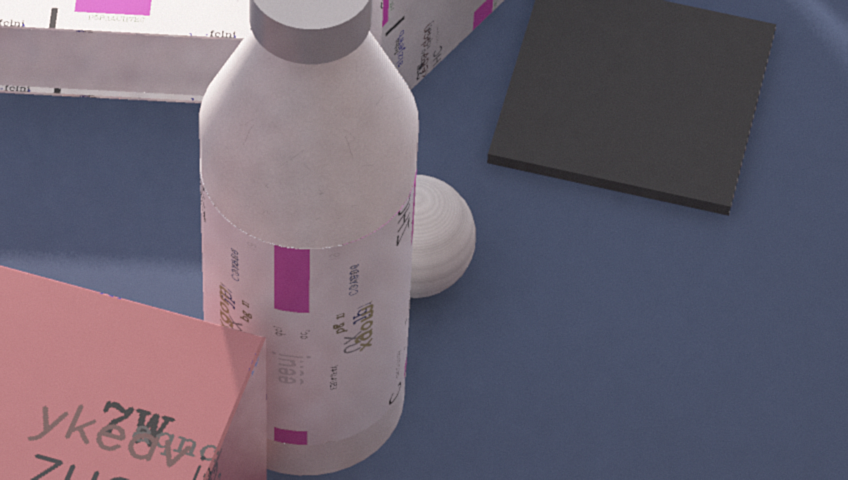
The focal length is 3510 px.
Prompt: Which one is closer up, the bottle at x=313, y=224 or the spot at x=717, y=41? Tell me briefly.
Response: Closer: the bottle at x=313, y=224

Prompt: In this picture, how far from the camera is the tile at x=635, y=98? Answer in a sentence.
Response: It's roughly 1.045 m from the lens.

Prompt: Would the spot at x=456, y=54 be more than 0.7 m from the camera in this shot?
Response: yes

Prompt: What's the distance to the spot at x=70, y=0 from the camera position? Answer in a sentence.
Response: Its depth is about 1.027 m.

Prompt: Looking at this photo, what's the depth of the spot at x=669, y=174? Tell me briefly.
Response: Looks like 1.028 m.

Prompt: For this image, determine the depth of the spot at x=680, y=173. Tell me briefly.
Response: 1.029 m from the camera.

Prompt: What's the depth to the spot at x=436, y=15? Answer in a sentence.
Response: It's roughly 1.036 m from the lens.

